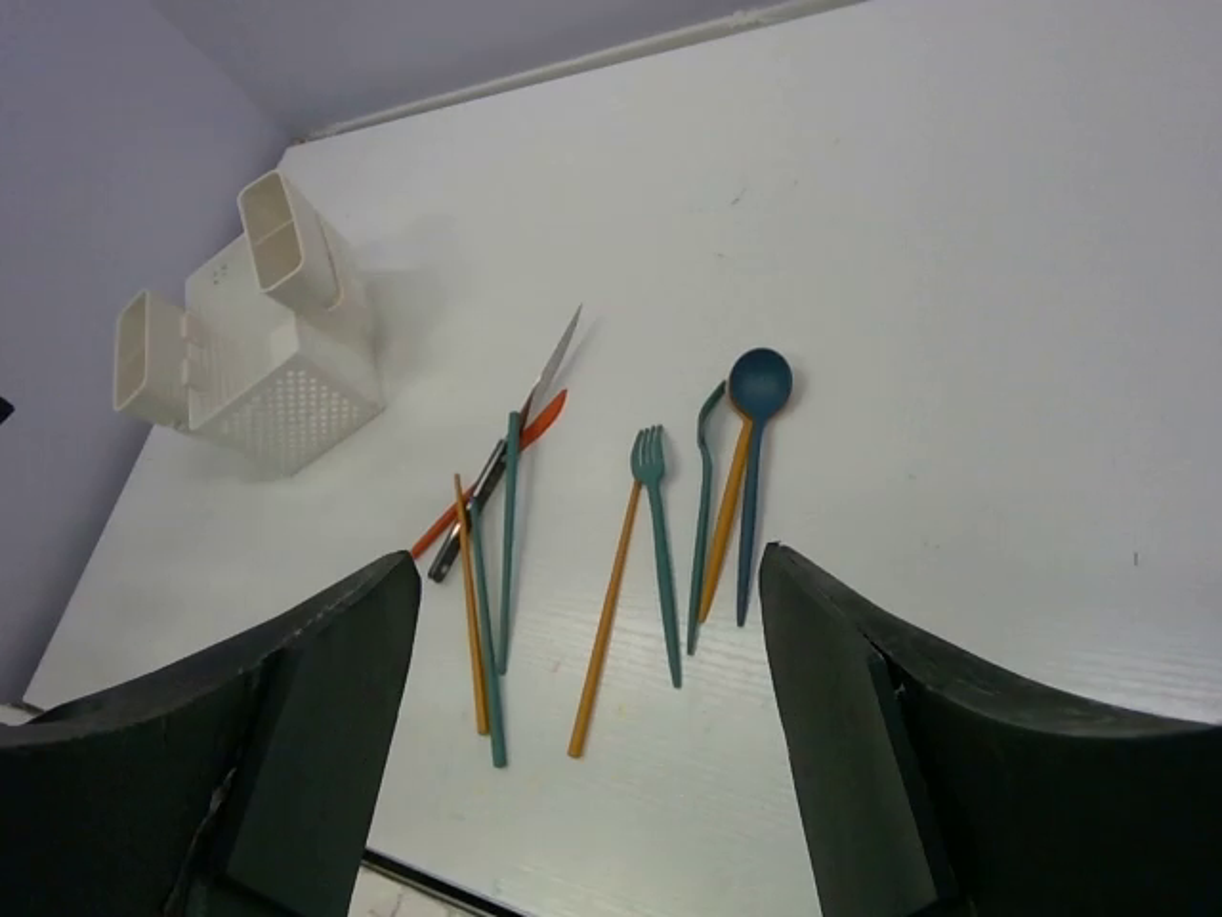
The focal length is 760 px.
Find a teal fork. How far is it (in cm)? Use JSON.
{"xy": [646, 449], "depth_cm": 50.4}
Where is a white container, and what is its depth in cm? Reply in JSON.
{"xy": [281, 228], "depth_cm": 59.8}
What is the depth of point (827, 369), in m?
0.478
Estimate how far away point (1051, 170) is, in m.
0.464
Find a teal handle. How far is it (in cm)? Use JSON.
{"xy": [655, 491], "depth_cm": 49.1}
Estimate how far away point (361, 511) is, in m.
0.620
